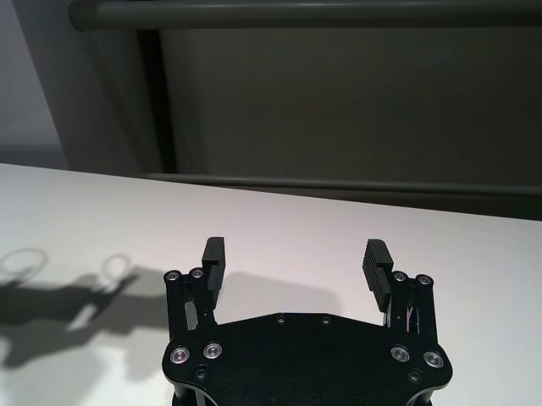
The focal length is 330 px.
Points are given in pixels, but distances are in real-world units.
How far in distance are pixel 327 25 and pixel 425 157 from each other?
1.603ft

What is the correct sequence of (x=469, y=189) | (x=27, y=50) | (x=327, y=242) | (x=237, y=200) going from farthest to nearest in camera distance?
(x=469, y=189)
(x=27, y=50)
(x=237, y=200)
(x=327, y=242)

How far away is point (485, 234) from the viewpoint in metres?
0.380

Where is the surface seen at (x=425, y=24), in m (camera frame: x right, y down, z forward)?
(0.270, -0.324, 0.586)

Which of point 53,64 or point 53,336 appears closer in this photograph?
point 53,336

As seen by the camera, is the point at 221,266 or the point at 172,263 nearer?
the point at 221,266

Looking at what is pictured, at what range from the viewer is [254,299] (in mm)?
300

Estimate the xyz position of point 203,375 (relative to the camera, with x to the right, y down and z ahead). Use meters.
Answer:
(-0.021, 0.051, 0.100)

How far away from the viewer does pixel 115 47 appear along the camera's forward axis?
771mm

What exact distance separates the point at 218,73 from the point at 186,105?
0.133m

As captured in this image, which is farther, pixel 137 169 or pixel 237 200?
pixel 137 169

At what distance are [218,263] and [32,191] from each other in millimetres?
473

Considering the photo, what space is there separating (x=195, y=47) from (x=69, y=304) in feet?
2.417

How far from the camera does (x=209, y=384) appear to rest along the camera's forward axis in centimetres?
9.7

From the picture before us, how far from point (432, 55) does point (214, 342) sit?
0.886 meters

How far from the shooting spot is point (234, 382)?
0.097m

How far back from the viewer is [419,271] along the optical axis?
328mm

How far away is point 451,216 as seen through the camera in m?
0.415

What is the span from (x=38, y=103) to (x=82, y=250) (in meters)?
0.371

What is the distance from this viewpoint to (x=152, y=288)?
31.2 cm

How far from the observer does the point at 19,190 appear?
0.492 meters

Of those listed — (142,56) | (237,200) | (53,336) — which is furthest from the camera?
(142,56)

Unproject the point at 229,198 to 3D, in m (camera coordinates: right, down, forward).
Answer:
(-0.061, -0.012, 0.463)
